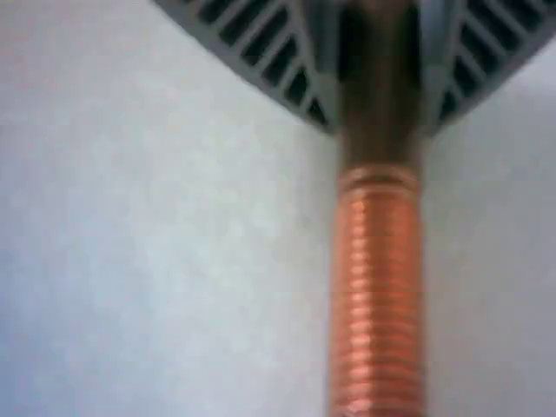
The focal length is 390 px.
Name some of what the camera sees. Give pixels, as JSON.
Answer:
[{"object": "copper threaded bolt", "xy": [378, 287]}]

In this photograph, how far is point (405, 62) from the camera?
8.8 cm

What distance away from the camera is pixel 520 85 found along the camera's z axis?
0.330 feet

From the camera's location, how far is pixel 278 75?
0.078 m
